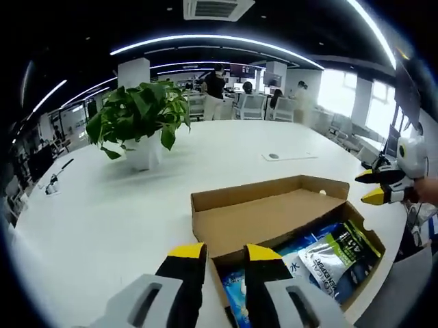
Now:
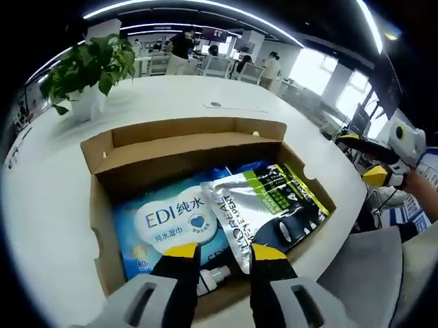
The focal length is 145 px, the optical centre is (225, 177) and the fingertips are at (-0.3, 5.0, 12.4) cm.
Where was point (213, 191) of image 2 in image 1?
[307, 257]
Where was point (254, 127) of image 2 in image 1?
[321, 186]
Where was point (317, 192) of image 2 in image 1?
[372, 240]
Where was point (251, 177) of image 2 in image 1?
[331, 241]
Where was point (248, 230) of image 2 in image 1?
[332, 281]
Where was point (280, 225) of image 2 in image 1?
[351, 273]
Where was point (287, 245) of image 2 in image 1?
[355, 286]
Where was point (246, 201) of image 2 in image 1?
[329, 260]
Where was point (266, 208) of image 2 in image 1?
[342, 262]
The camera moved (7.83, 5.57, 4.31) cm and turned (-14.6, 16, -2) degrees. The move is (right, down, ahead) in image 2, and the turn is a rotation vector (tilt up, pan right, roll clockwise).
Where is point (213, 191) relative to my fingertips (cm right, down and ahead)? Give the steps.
Same point in image 1: (307, 257)
Lens distortion: too large to triangulate
Depth by eye ≈ 17.3 cm
Right of the camera = (x - centre x) · depth / focal length = (213 - 225) · 17.3 / 145 = -1.4 cm
Down from the camera = (y - centre y) · depth / focal length = (191 - 177) · 17.3 / 145 = 1.7 cm
Offset = (right, down, depth) - fingertips = (-1.4, 1.7, 17.3) - (-0.3, 5.0, 12.4) = (-1.1, -3.3, 4.9) cm
Between the fingers? no
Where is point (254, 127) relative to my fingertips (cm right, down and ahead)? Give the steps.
Same point in image 1: (321, 186)
Lens distortion: too large to triangulate
Depth by eye ≈ 30.4 cm
Right of the camera ≈ 6.5 cm
Down from the camera ≈ -11.3 cm
Offset = (right, down, depth) - fingertips = (6.5, -11.3, 30.4) - (-0.3, 5.0, 12.4) = (6.8, -16.3, 18.0) cm
Between the fingers? no
